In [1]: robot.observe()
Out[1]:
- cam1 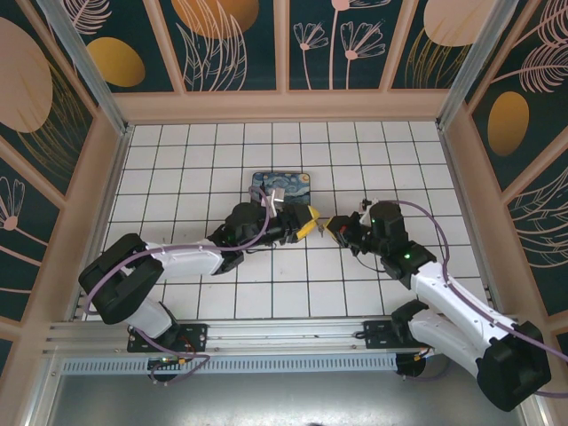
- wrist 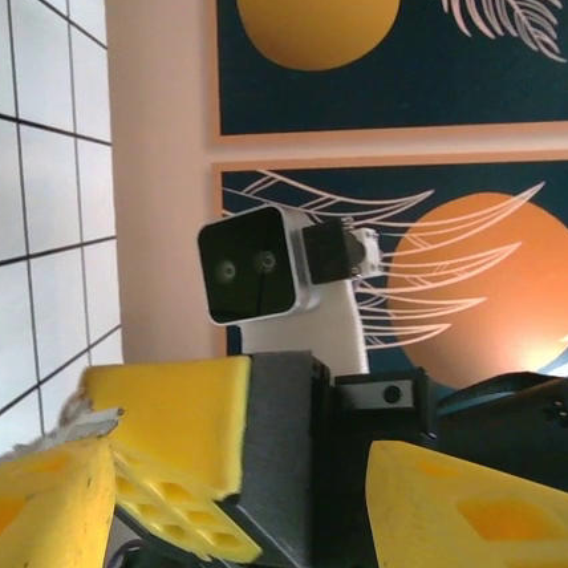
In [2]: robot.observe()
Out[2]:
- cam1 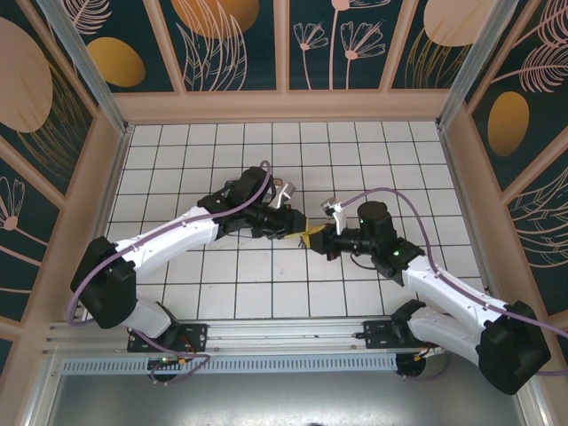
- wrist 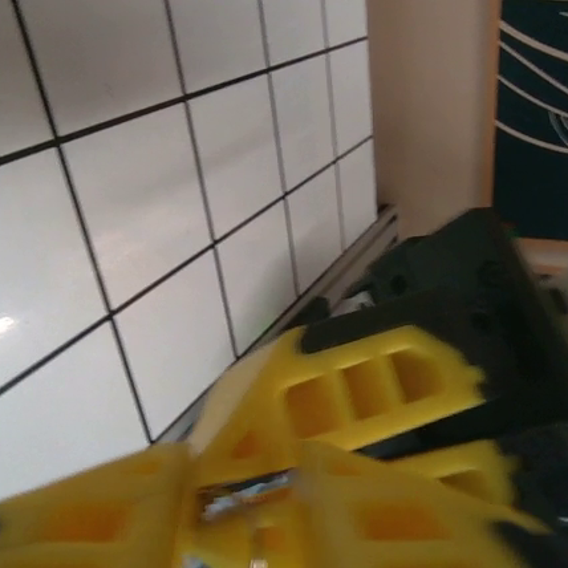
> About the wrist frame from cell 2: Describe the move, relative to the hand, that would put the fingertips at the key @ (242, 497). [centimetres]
Right by 0.0 centimeters, down by 0.7 centimeters, back by 0.1 centimeters.
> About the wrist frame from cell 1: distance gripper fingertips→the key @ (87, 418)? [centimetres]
About 4.0 centimeters.
